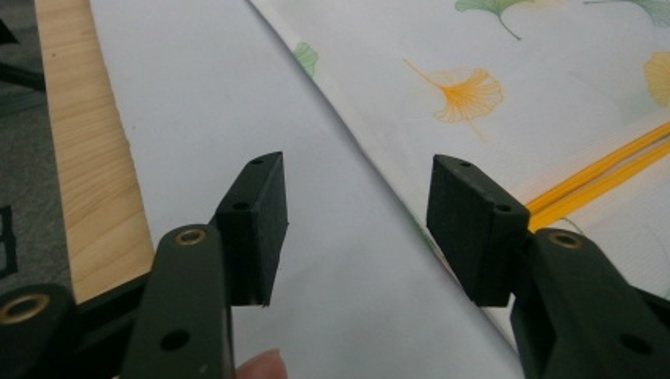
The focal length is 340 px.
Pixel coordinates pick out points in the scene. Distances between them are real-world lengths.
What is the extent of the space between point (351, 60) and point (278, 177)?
128 millimetres

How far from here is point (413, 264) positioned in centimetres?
13.8

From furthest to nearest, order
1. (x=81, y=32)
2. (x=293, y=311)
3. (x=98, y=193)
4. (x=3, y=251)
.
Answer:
(x=3, y=251) > (x=81, y=32) > (x=98, y=193) > (x=293, y=311)

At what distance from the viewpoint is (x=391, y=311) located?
0.128m

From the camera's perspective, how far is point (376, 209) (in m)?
0.152

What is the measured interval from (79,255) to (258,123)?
97mm

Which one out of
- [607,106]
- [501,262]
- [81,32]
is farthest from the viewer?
[81,32]

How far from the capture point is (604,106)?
0.629 feet

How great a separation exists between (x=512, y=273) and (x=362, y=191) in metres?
0.083

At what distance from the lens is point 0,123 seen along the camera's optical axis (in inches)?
41.16

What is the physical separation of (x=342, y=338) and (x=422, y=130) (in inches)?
4.30

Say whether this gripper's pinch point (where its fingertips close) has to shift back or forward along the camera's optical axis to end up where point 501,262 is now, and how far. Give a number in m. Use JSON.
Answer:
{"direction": "back", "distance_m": 0.027}

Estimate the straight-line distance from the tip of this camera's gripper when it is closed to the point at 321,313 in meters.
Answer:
0.055

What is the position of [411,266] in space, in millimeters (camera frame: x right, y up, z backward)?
(31, -31, -138)

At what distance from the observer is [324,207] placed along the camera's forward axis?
0.151 m

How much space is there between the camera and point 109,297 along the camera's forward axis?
0.225 feet

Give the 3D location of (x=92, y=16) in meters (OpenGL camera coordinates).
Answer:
(-0.163, 0.117, -0.229)

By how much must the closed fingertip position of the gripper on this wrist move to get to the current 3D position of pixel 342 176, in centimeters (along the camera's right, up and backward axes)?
(-0.1, 0.2, -5.3)

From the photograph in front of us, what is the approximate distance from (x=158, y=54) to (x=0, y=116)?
4.194 feet

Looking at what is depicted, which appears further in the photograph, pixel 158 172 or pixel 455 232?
pixel 158 172

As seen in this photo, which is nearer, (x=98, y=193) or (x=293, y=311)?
(x=293, y=311)

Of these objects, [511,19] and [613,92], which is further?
[511,19]

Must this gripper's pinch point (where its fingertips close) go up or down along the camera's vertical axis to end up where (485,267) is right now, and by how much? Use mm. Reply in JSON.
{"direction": "down", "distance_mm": 23}

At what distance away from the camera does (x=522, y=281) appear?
0.076 meters

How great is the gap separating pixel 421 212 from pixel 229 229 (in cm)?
9.6

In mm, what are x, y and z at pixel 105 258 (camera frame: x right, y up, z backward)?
(-96, -28, -142)

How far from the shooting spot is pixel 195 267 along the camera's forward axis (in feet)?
0.210
